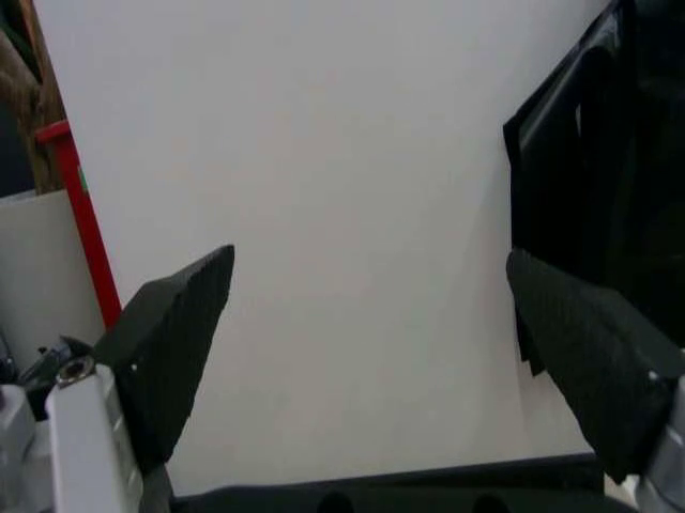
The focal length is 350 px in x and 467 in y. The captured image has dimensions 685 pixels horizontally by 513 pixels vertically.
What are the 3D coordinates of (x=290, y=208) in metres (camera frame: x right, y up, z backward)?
(-0.074, 0.059, -0.511)

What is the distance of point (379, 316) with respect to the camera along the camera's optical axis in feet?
1.77

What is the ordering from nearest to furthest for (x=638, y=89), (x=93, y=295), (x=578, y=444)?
(x=638, y=89)
(x=578, y=444)
(x=93, y=295)

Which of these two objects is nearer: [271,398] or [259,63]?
[259,63]

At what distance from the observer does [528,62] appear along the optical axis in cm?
44.5

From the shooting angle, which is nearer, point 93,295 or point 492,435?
point 492,435

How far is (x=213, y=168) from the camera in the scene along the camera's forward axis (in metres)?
0.51

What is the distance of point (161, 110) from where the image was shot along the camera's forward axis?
1.616 feet

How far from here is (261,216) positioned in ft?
1.70

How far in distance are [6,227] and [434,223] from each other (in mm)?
864

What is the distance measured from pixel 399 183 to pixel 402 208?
2.8 centimetres

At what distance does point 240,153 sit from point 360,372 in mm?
316

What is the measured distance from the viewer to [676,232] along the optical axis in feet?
1.45

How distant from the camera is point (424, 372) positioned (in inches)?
21.81

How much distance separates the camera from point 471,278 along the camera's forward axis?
51.3 centimetres

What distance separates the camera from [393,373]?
558mm

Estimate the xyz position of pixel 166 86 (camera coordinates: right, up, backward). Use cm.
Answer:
(-24.8, 18.9, -48.5)

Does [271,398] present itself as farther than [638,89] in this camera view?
Yes

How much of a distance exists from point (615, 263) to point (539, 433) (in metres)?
0.24

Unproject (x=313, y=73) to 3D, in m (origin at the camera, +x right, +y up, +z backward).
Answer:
(-0.038, 0.194, -0.468)

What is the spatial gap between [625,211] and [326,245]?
399 mm

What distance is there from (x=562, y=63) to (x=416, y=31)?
18.6cm

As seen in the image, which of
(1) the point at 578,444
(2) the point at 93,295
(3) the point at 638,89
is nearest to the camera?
(3) the point at 638,89
